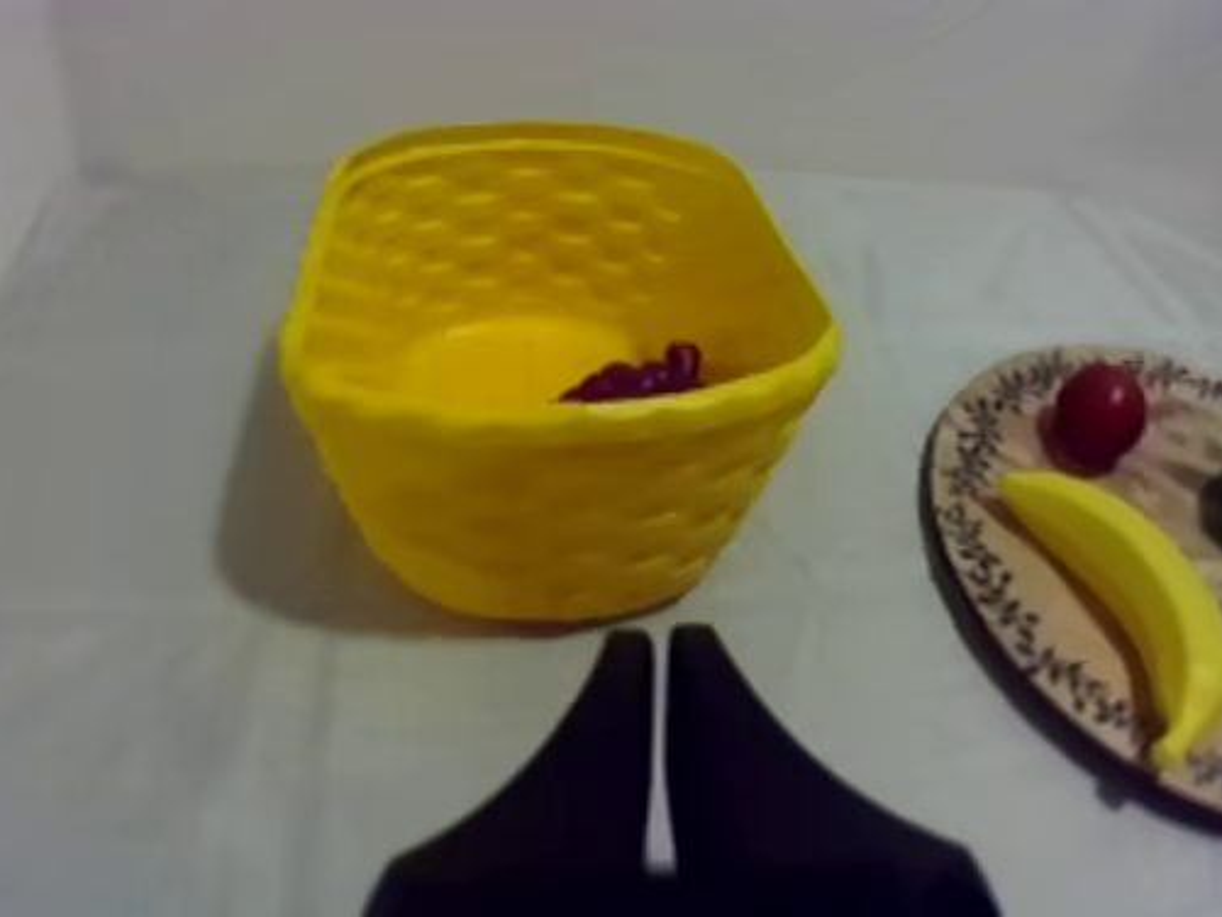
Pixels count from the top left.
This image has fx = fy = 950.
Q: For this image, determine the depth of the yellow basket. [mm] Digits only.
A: 292
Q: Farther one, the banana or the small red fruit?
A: small red fruit
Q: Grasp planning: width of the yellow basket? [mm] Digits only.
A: 176
